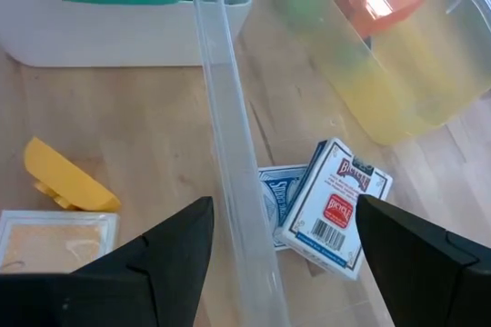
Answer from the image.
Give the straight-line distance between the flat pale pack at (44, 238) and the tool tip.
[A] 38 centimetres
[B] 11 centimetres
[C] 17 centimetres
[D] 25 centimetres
[C] 17 centimetres
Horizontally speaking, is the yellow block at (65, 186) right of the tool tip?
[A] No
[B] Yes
[A] No
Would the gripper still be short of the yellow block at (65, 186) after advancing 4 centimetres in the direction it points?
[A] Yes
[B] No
[A] Yes
